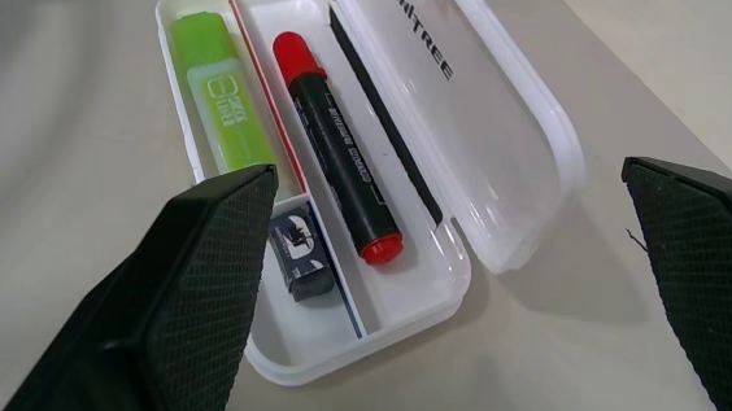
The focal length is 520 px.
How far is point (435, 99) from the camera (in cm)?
20.5
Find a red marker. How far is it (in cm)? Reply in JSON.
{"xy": [334, 148], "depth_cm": 21.2}
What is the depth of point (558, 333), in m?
0.196
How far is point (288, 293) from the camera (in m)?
0.189
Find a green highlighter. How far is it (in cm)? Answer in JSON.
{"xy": [222, 92], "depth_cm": 22.2}
